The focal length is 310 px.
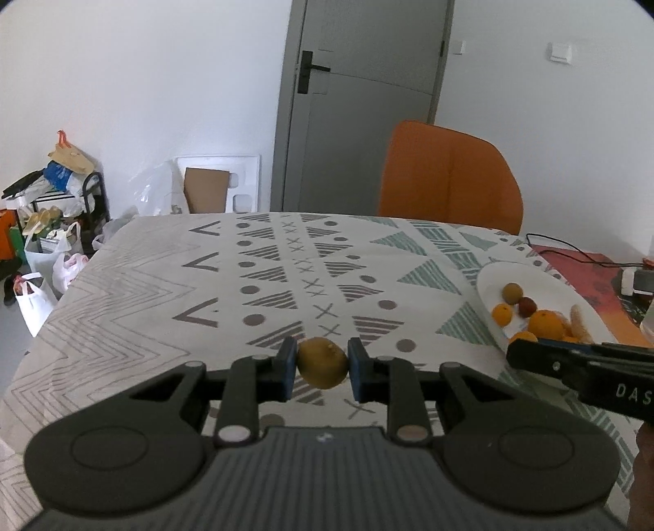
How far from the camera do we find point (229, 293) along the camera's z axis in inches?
11.23

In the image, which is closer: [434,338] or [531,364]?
[531,364]

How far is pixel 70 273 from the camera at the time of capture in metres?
1.023

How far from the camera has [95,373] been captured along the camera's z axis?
179 mm

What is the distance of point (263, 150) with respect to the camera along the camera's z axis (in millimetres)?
1504

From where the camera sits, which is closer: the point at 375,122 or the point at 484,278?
the point at 484,278

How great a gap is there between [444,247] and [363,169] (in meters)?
1.352

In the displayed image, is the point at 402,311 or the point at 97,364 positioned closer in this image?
the point at 97,364

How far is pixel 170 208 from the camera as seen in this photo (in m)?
1.330

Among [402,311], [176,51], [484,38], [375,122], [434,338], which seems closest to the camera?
[434,338]

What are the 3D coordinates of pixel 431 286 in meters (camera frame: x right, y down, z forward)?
(0.123, 0.015, 0.338)

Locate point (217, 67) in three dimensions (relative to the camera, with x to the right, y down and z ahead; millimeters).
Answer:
(-535, -1035, 1198)

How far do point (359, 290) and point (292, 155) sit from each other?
1.403 meters

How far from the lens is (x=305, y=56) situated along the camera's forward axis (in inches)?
48.93

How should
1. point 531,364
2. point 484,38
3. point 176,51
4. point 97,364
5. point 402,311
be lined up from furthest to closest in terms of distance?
point 176,51 → point 484,38 → point 402,311 → point 97,364 → point 531,364

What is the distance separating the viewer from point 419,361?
24.7 centimetres

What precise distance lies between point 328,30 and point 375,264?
1.467 metres

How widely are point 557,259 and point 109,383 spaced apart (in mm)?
736

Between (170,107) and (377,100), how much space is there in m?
1.100

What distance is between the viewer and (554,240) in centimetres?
62.7

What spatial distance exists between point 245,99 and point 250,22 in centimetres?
43.6

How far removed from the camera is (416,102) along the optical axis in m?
1.483

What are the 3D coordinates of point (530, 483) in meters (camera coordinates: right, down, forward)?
(0.039, 0.040, 0.037)
